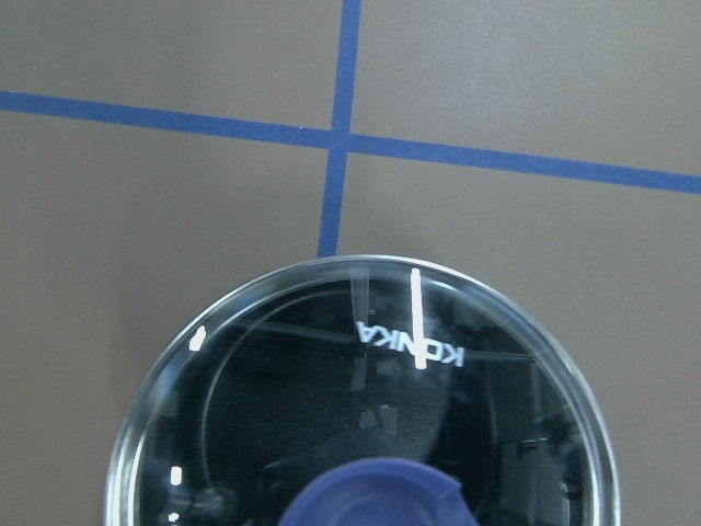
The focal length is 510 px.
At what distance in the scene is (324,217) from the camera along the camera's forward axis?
26.8 cm

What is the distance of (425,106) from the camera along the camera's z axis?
273mm

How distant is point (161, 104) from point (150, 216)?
0.059 m

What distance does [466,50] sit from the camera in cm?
27.6

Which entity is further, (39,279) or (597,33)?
(597,33)

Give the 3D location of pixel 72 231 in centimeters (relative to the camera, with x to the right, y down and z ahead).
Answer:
(-14.2, -1.7, 26.0)

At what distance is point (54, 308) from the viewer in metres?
0.258

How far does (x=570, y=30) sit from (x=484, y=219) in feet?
0.382

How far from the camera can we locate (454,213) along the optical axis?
10.68 inches

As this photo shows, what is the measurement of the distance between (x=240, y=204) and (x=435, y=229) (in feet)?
0.340

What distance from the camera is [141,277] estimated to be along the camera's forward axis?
0.261 m

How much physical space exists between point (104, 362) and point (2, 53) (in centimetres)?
17.0

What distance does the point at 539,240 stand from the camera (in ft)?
0.895

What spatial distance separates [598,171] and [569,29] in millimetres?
81

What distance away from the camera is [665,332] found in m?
0.274

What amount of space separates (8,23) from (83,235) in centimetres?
11.9

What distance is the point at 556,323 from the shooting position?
0.889ft

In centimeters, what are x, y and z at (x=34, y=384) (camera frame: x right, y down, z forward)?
(-15.9, 6.0, 25.5)

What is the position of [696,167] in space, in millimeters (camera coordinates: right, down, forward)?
(191, -54, 279)
